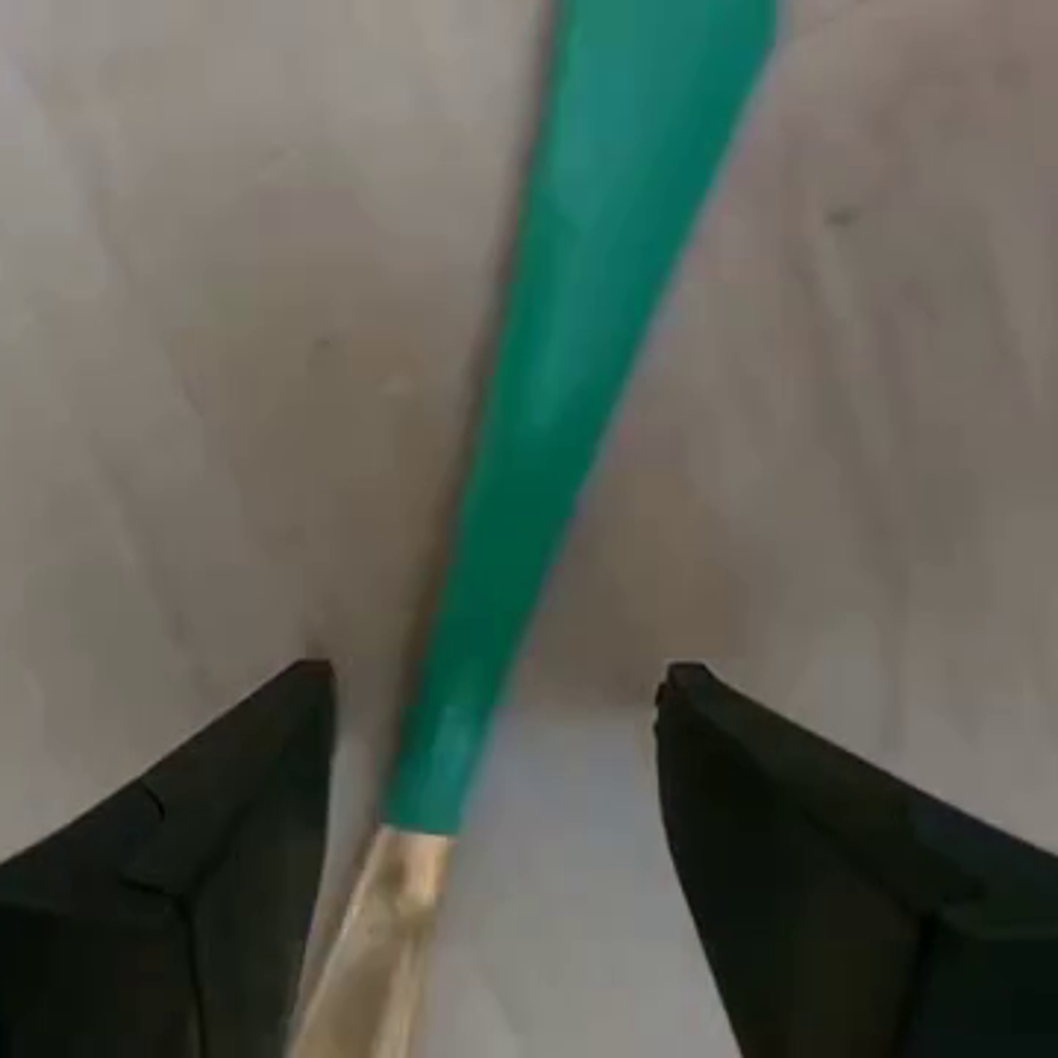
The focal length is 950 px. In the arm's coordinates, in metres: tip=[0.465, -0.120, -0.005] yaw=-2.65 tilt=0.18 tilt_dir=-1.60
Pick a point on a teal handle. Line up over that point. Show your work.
Teal handle: at (656, 60)
Spot straight below the gripper: (496, 692)
Error right in the picture ≈ 0.015 m
Error up in the picture ≈ 0.068 m
Picture right, in the arm's axes = (cos(yaw), sin(yaw)) = (cos(-2.65), sin(-2.65)) = (-0.882, -0.472)
Picture up, in the arm's axes = (-sin(yaw), cos(yaw)) = (0.472, -0.882)
Move = error right × picture right + error up × picture up = 0.015 × (-0.882, -0.472) + 0.068 × (0.472, -0.882) = (0.019, -0.067) m
Goal = tip + move = (0.465, -0.120) + (0.019, -0.067) = (0.484, -0.187) m
Length of the move = √(0.019² + (-0.067)²) = 0.070 m
Lined up before moving (within 0.02 m)? 0.070 ≥ 0.02, so no
